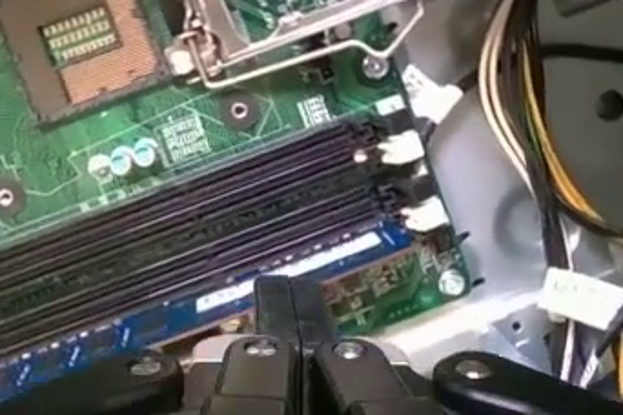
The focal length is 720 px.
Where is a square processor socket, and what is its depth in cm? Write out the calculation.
Position in the image: (77, 35)
Edge pixels: (16, 59), (141, 12)
Apparent size = √((141 − 16)² + (59 − 12)²) = 134 px
Actual size ≈ 3.9 cm
Depth = focal length × actual size / apparent size = 720 × 3.9 / 134 = 21.0 cm
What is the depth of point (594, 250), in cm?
23.4
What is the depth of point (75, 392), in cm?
10.1
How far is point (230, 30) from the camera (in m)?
0.207
